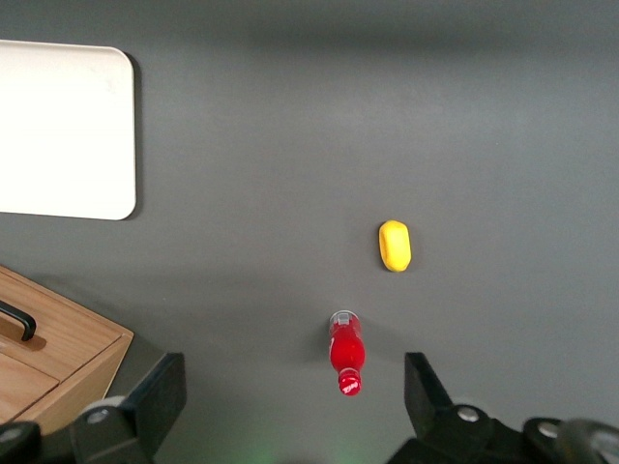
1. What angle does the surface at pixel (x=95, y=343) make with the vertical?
1°
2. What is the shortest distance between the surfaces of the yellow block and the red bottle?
0.096 m
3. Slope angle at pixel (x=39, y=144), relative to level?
0°
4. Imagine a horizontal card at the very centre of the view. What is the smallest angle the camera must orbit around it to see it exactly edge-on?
79°
